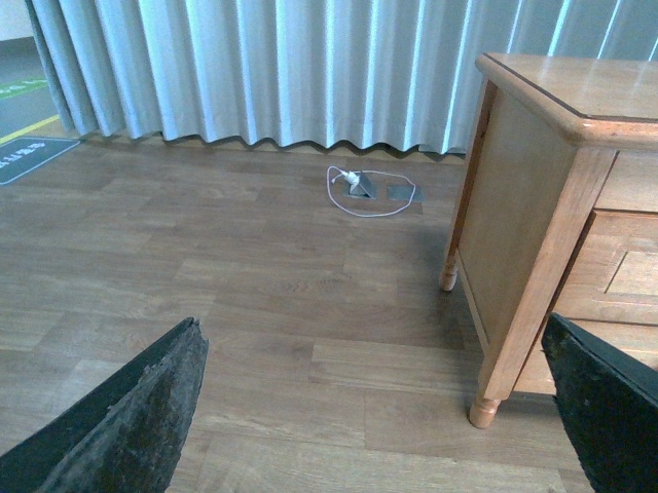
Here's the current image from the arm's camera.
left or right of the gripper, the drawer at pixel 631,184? right
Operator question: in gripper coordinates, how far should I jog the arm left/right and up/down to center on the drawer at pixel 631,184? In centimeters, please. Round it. 29 right; 8 down
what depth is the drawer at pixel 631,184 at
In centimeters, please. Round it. 41
